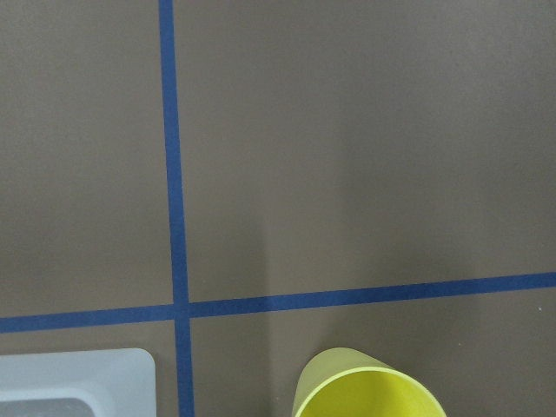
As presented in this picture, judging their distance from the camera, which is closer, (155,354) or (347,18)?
(155,354)

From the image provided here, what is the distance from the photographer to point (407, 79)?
284 millimetres

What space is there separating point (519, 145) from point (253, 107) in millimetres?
188

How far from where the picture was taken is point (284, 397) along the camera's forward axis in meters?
0.264

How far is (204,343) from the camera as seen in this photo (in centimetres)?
26.6

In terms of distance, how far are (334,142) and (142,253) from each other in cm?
15.0

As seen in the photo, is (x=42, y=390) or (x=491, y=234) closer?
(x=42, y=390)

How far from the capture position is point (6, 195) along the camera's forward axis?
27.2cm

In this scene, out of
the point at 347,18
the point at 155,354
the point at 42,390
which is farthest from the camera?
the point at 347,18

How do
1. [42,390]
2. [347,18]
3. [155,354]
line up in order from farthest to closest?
[347,18] → [155,354] → [42,390]

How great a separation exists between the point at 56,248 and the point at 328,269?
183mm

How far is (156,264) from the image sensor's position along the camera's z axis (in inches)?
10.63

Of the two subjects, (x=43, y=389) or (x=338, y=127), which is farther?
(x=338, y=127)

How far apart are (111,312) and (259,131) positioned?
0.512 ft

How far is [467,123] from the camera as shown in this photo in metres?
0.282

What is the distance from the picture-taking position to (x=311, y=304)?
270 mm

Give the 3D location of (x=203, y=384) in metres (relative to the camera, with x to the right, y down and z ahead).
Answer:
(-0.049, 0.113, 0.264)

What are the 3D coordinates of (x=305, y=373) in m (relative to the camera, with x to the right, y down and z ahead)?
(0.016, 0.099, 0.245)

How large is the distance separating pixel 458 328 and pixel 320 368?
11.0 cm

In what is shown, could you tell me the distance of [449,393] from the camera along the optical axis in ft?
0.874

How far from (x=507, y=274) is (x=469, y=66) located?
5.81 inches

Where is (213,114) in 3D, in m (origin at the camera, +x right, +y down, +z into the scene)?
(-0.045, -0.067, 0.279)

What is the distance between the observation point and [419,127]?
281 mm
